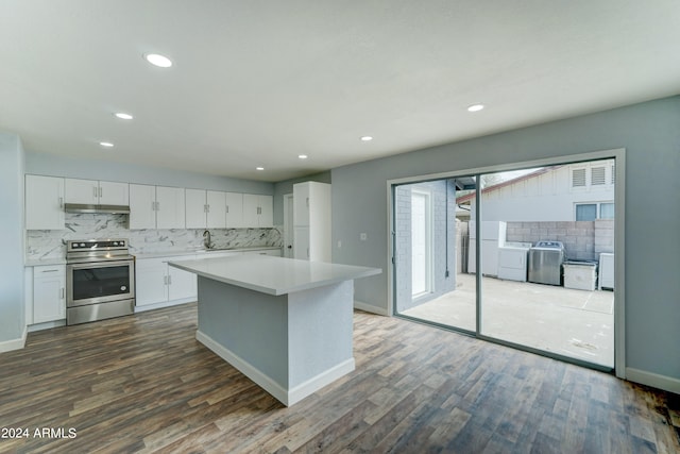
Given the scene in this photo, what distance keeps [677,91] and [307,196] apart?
14.0 ft

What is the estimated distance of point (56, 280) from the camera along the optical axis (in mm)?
3893

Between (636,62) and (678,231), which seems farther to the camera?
(678,231)

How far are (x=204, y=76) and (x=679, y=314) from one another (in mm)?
4047

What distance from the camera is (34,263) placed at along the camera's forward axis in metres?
3.78

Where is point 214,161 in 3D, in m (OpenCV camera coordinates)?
(-1.95, -1.02, 4.42)

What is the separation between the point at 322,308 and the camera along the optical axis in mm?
2447

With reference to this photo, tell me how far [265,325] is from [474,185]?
2.90 meters

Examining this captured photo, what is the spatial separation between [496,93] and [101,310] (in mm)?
5623

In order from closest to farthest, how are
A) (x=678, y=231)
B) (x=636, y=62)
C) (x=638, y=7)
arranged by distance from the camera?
(x=638, y=7) < (x=636, y=62) < (x=678, y=231)

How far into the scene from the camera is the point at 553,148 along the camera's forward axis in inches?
111

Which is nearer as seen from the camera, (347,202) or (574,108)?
(574,108)

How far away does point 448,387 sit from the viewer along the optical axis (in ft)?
7.88

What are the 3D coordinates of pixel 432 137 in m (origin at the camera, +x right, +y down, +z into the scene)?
(1.09, -1.04, 3.33)

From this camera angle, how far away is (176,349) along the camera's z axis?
3180mm

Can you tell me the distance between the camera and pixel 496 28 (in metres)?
1.49

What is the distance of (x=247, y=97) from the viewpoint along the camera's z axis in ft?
7.43

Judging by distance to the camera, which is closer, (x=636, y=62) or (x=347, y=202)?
(x=636, y=62)

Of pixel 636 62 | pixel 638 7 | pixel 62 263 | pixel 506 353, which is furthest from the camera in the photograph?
pixel 62 263

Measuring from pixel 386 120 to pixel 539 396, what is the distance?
2.69m

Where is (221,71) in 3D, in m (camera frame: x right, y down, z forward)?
(-0.78, -1.02, 1.88)

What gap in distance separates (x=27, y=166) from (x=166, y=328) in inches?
116

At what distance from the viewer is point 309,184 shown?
494 centimetres
